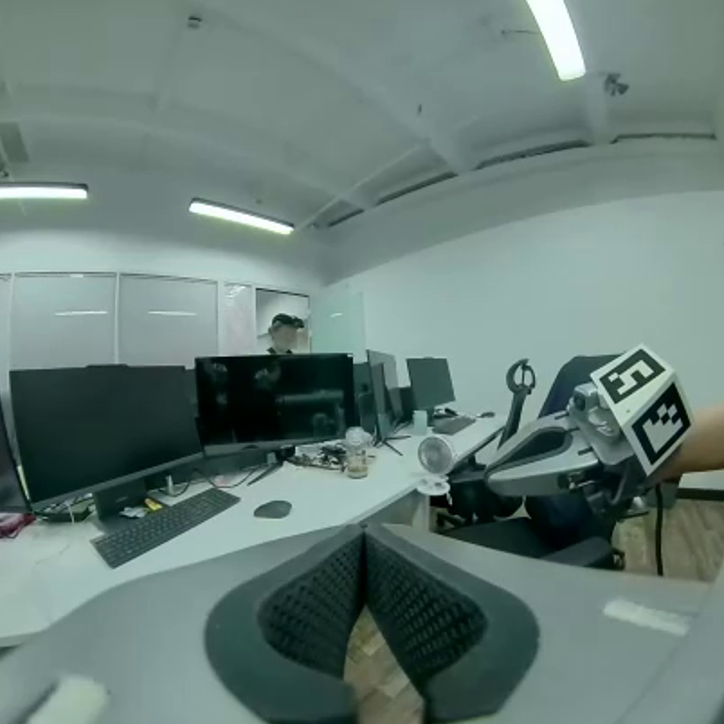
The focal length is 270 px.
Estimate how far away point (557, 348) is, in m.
2.347
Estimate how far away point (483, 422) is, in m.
1.731
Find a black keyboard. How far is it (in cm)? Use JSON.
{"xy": [137, 537], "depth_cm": 49.8}
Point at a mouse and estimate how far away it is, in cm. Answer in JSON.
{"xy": [272, 508], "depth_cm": 71.7}
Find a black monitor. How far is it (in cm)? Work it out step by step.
Location: (265, 400)
Opposite edges: (273, 356), (281, 446)
Size in pixels = √((281 - 273)² + (446 - 356)²) = 90 px
Physical size ≈ 35.0 cm
Distance from the camera = focal length · physical size / size in pixels = 270 · 35.0 / 90 = 105.0 cm
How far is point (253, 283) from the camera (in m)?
3.424
